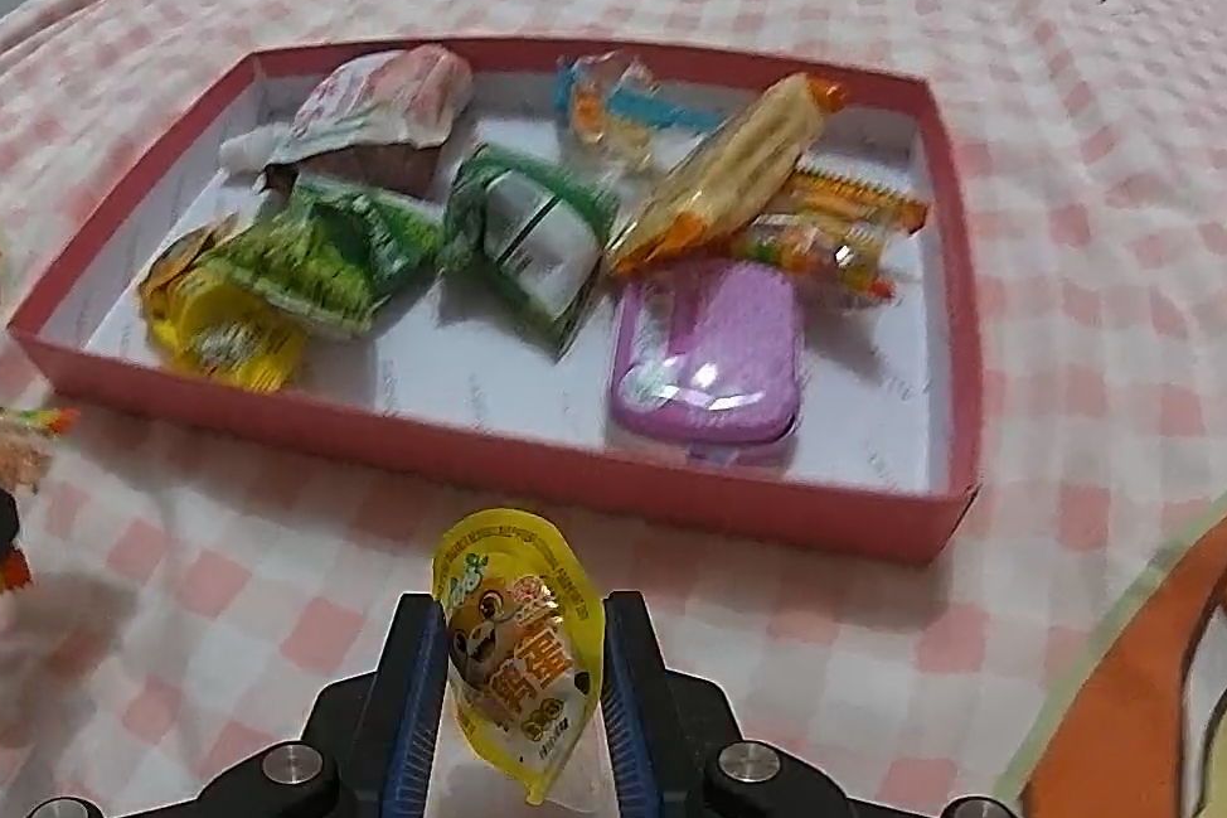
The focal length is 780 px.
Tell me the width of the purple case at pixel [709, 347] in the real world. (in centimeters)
4.6 centimeters

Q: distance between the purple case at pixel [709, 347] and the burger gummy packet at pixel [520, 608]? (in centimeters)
9.7 centimeters

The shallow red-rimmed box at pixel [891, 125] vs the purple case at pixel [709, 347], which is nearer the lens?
the purple case

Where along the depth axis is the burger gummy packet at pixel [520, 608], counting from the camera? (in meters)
0.114 meters

